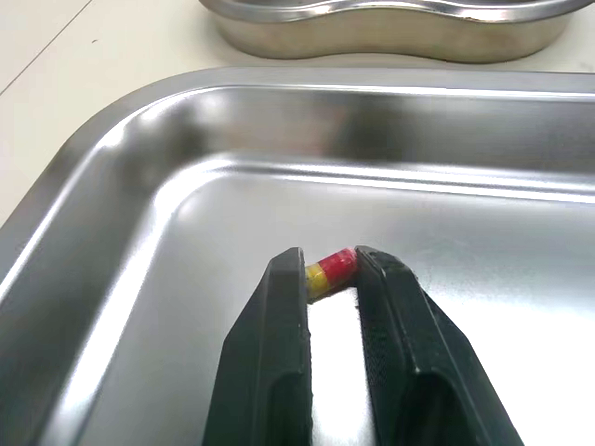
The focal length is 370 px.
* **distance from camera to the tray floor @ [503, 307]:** 96 mm.
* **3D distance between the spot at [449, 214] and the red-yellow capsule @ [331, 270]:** 47 mm.
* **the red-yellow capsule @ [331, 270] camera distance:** 93 mm.
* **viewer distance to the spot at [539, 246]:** 105 mm.
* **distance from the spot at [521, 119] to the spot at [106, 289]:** 134 mm.
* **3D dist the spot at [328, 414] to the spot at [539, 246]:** 76 mm.
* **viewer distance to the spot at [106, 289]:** 106 mm.
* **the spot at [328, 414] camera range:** 84 mm.
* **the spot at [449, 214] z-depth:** 114 mm.
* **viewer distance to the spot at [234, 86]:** 120 mm.
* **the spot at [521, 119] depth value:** 110 mm.
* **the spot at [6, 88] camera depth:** 184 mm.
